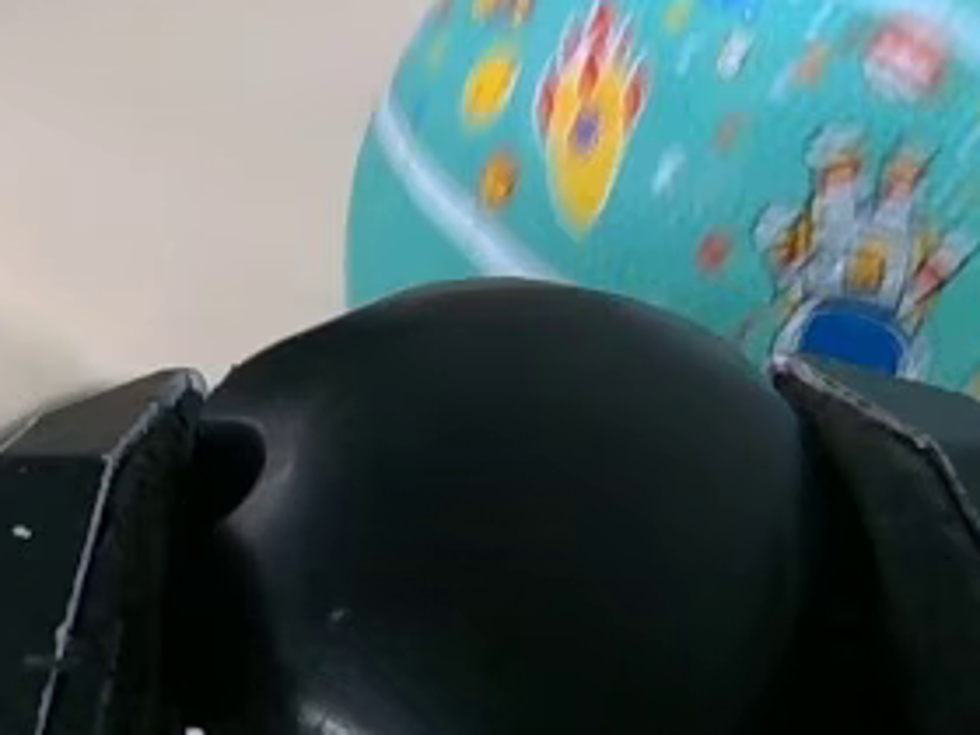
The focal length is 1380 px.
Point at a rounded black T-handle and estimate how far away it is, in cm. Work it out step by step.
Pixel: (498, 589)
Edge pixels: (183, 642), (795, 648)
Span in the image = √((795 - 183)² + (648 - 642)²) = 612 px
True span ≈ 3.6 cm
Distance = focal length · true span / span in the image = 1380 · 3.6 / 612 = 8.1 cm
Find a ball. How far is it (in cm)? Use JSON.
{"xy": [824, 89], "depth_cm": 22.3}
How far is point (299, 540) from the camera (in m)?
0.080
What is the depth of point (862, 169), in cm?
21.9
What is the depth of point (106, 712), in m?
0.067
